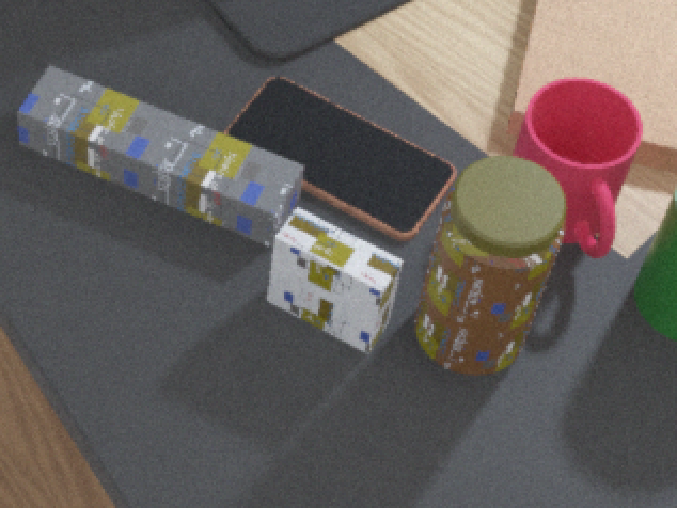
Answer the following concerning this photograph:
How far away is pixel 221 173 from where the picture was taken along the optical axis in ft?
3.795

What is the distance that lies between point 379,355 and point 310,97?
0.207 m

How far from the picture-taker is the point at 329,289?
43.34 inches

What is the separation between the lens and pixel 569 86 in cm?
117.3

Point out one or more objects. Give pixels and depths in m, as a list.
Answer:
- jar [490, 263]: 1.027 m
- box [631, 18]: 1.283 m

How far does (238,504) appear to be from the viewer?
106.6 cm

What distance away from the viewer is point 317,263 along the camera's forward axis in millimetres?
1087

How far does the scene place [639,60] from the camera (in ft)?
4.137

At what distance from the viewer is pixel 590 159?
1226 mm

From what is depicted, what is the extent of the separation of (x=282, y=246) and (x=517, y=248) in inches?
6.10

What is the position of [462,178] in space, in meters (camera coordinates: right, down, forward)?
(0.071, -0.044, 1.035)

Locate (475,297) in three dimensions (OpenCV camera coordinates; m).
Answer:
(0.080, 0.026, 1.057)

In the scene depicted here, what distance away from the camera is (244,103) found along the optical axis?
4.067 feet
